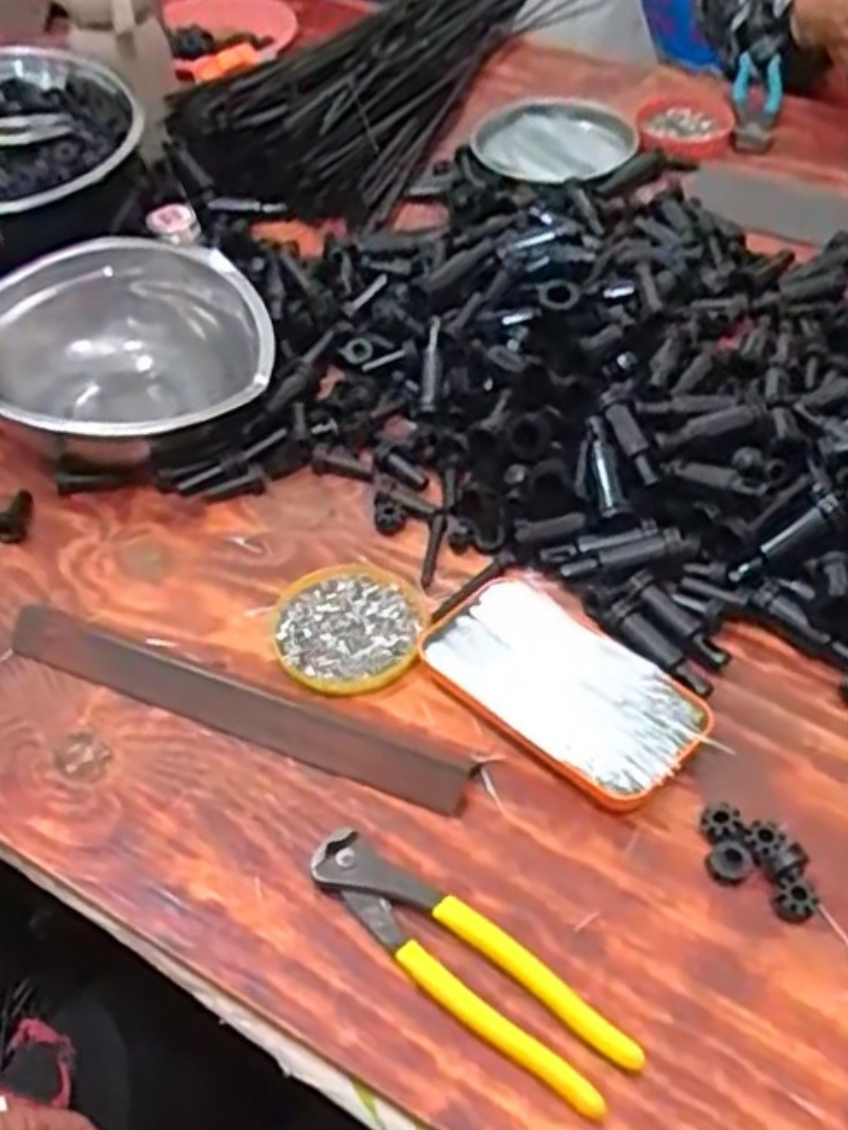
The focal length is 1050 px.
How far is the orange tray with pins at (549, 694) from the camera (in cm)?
54.3
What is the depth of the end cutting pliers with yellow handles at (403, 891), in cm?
46.2
